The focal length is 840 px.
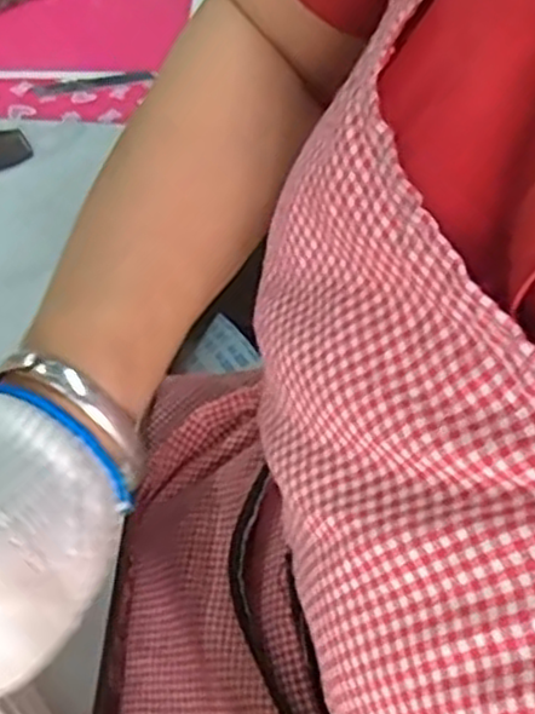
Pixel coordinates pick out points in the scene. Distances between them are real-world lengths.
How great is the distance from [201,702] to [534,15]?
33.7 centimetres

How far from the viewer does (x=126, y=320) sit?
28.7 centimetres

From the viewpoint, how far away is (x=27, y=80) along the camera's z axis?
67.9cm

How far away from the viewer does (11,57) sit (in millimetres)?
794

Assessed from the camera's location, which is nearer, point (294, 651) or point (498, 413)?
point (498, 413)

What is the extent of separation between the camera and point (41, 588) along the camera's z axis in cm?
22.5

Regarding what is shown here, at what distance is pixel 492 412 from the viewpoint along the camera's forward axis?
17.8 centimetres

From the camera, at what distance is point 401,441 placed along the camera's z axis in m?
0.196

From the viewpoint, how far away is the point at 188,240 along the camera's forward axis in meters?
0.308

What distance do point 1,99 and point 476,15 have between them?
54.9 cm

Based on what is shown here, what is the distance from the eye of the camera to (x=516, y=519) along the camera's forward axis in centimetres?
17.0

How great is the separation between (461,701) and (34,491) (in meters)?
0.126

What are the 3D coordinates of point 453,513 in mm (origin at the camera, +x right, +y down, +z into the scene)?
(38, 33, 184)

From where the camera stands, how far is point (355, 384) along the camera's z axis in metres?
0.212

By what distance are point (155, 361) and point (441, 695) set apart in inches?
5.86

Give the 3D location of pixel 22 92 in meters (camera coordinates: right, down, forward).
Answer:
(-0.201, -0.216, 0.668)

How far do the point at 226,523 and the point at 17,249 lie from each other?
226 millimetres

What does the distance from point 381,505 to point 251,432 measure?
11.64 inches

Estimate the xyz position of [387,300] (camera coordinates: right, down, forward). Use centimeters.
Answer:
(2.8, -1.4, 21.1)
